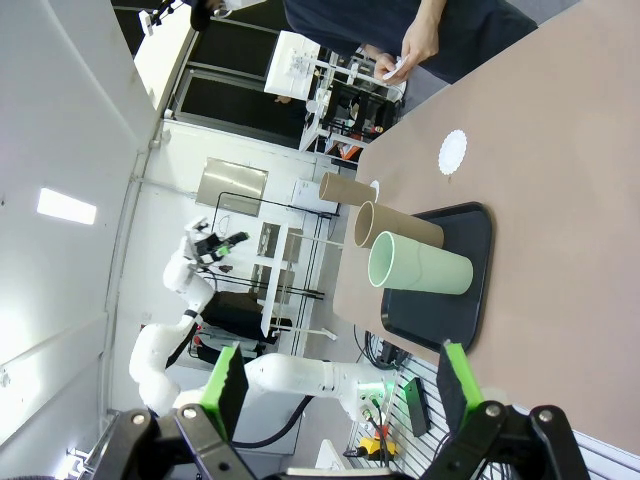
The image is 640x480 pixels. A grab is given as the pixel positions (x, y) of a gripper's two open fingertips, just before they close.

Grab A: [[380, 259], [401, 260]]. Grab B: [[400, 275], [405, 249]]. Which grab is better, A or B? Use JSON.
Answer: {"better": "A", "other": "too_narrow"}

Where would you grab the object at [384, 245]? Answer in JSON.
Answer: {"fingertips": [[397, 292], [407, 233]]}

